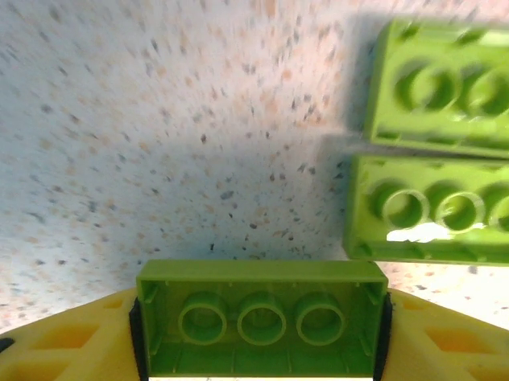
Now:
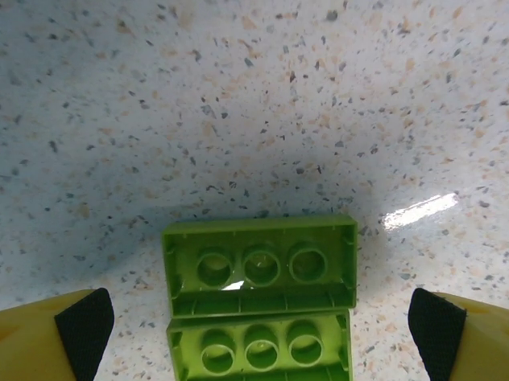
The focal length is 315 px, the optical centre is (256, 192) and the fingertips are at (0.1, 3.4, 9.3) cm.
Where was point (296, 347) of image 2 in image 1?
[504, 215]
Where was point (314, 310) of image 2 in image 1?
out of view
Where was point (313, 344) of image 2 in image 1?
out of view
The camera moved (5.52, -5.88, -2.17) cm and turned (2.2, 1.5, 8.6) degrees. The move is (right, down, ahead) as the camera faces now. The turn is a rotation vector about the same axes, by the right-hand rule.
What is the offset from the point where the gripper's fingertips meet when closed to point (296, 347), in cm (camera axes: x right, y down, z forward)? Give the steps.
Same point in image 1: (504, 215)
Lens distortion: small
Corrected for the turn = (504, 215) rotated by (-2.2, -1.5, -8.6) degrees = (493, 190)
Disparity in x = 493 - 296 = 197 px
Pixels from centre = 493 - 256 = 237 px
Depth = (focal length · move right - pixels from centre · move ahead) / disparity = (315 · 5.52 - 237 · (-2.17)) / 197 = (1738.8 - (-514.29)) / 197 = 2253.09 / 197 = 11.4 cm
Right of the camera = (x - centre x) · depth / focal length = (296 - 256) · 11.4 / 315 = 1.4 cm
Down from the camera = (y - centre y) · depth / focal length = (347 - 192) · 11.4 / 315 = 5.6 cm
From the fingertips = (right, down, depth) - fingertips = (1.4, 5.6, 11.4) - (0.1, 3.4, 9.3) = (1.3, 2.2, 2.1) cm
Between the fingers? no
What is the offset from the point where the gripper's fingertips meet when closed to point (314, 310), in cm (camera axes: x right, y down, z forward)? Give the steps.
Same point in image 1: out of view, so can't triangulate
Depth by eye ≈ 10.6 cm
Right of the camera = (x - centre x) · depth / focal length = (314 - 256) · 10.6 / 315 = 2.0 cm
Down from the camera = (y - centre y) · depth / focal length = (310 - 192) · 10.6 / 315 = 4.0 cm
From the fingertips = (right, down, depth) - fingertips = (2.0, 4.0, 10.6) - (0.1, 3.4, 9.3) = (1.9, 0.6, 1.3) cm
Between the fingers? maybe
